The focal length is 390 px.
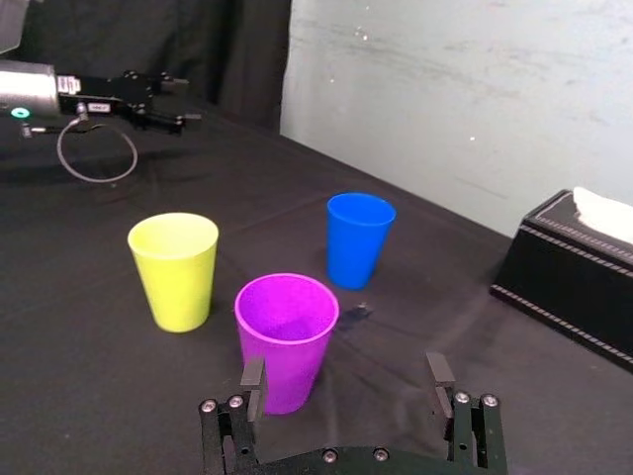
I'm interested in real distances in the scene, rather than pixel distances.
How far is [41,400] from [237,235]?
24.5cm

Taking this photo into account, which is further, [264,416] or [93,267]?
[93,267]

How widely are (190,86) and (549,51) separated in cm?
76.2

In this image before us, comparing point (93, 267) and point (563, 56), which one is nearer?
point (93, 267)

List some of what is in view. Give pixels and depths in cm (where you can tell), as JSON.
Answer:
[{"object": "blue cup", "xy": [360, 239], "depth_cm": 35.1}, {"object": "black leather tissue box", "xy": [584, 270], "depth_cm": 34.1}, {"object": "yellow-green cup", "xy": [175, 270], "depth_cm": 27.1}, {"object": "purple cup", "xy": [287, 340]}]

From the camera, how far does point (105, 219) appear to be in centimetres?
44.5

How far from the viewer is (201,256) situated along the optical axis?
10.89 inches

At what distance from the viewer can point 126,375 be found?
0.907 ft

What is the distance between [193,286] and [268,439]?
120 mm

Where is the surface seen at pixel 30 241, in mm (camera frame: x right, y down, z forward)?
(-296, -2, 393)

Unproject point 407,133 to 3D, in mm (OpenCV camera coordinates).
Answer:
(197, -250, 877)

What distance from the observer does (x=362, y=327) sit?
1.145ft

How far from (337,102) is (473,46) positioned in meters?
0.364

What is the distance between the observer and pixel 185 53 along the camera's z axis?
0.895 meters

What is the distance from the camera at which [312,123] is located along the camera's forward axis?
1.081 metres

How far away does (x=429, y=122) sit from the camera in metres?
0.832

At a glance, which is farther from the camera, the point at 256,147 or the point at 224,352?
the point at 256,147

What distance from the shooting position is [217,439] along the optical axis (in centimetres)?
14.1
